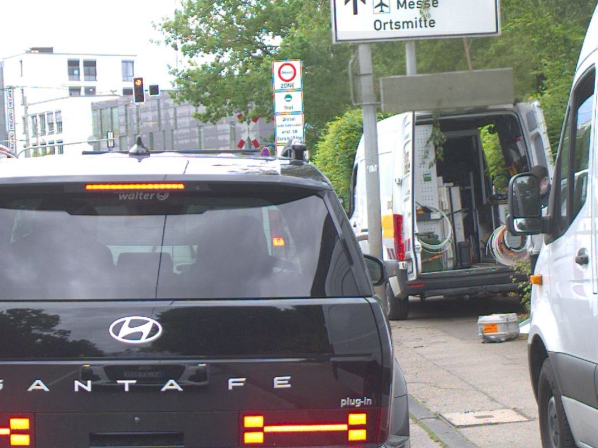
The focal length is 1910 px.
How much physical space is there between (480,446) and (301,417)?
19.9ft

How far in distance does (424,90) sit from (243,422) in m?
17.2

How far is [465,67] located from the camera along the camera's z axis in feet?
75.1

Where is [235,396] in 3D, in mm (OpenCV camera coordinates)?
(-199, 537, 5981)

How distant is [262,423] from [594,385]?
127 inches

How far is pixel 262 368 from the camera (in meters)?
6.00

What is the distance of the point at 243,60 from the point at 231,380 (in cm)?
5637

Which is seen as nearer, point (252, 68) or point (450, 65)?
point (450, 65)

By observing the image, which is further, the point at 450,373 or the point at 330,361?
the point at 450,373

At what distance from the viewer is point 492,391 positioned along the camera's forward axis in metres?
15.3

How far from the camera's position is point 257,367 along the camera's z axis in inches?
236

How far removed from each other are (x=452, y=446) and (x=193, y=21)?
51.2 m

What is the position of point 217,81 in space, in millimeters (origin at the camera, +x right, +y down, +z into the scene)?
(-2723, -4736, 63667)

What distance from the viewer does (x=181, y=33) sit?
62.6m

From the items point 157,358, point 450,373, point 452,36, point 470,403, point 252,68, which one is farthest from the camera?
point 252,68

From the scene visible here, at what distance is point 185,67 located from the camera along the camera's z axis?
6492 cm

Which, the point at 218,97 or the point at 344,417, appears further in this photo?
the point at 218,97

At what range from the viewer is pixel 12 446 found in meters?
6.02

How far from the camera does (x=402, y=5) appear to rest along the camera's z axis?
23.0 m

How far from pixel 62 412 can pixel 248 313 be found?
2.18 feet

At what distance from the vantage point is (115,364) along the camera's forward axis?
5.88m

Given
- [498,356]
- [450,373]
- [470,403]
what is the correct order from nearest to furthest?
1. [470,403]
2. [450,373]
3. [498,356]

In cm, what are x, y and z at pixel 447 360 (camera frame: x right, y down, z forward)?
(142, 130, 1827)
